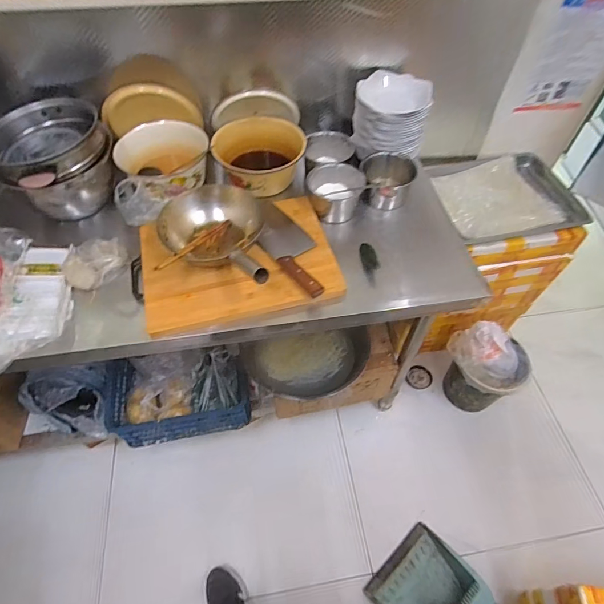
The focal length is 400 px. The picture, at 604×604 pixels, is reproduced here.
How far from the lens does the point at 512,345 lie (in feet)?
4.30

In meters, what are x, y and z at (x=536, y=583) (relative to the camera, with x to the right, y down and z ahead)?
(0.668, 0.803, 1.139)

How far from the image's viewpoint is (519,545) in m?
1.19

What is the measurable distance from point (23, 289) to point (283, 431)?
2.994 feet

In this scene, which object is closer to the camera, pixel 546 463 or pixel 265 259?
pixel 265 259

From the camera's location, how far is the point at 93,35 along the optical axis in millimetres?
944

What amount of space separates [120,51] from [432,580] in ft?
5.38

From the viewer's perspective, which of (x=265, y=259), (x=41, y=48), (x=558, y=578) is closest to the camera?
(x=265, y=259)

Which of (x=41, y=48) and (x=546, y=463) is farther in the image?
(x=546, y=463)

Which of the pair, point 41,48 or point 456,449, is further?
point 456,449

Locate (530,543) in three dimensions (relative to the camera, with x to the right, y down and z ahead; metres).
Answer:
(0.678, 0.717, 1.186)

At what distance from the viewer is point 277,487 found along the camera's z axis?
4.270 feet

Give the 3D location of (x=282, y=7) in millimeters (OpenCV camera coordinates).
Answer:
(-52, -784, 1065)

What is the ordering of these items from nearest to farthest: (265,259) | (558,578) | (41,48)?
1. (265,259)
2. (41,48)
3. (558,578)

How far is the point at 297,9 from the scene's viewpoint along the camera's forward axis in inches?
41.45

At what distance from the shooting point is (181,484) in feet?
4.13

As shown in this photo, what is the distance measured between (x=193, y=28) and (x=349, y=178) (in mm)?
751

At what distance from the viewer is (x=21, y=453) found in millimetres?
1270

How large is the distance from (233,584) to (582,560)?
3.310ft

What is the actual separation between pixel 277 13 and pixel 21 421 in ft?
4.49

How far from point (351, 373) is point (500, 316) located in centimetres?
66.6

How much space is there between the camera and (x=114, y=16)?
37.23 inches

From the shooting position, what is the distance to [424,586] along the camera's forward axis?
113.1 cm
